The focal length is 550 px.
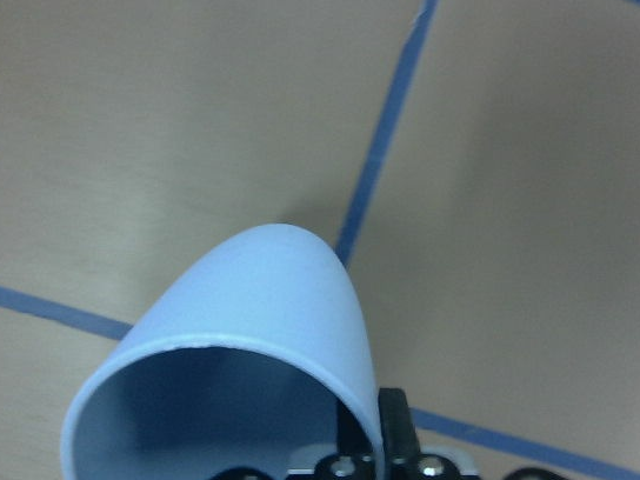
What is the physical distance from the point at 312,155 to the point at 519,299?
13.1 cm

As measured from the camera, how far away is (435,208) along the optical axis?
0.277 meters

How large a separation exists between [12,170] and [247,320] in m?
0.203

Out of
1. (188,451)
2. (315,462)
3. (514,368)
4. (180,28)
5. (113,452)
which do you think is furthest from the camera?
(514,368)

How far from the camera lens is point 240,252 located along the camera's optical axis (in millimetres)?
170

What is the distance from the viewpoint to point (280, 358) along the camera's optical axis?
12.1 cm

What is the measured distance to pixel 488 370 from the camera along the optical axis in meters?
0.288

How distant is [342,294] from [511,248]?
0.147 metres

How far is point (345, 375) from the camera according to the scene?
12.8 centimetres

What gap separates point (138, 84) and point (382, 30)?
123mm

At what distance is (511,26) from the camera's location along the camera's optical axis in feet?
0.877

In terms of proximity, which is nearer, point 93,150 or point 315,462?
point 315,462

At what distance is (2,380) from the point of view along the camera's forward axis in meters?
0.281

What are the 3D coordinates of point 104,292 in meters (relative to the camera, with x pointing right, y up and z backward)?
(-0.109, -0.026, -0.277)

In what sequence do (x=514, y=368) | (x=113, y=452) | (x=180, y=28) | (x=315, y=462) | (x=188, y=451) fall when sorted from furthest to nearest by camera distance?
1. (x=514, y=368)
2. (x=180, y=28)
3. (x=188, y=451)
4. (x=113, y=452)
5. (x=315, y=462)

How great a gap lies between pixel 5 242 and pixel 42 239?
1.9 centimetres

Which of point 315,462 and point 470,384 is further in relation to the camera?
point 470,384

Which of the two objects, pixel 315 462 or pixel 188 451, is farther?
pixel 188 451

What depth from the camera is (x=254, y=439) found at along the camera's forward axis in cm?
18.3

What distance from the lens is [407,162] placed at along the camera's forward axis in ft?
0.899

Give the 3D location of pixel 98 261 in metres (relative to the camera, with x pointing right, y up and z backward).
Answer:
(-0.111, -0.011, -0.275)

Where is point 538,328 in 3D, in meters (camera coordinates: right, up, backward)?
(0.115, -0.047, -0.286)

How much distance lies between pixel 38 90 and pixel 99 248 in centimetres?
8.2
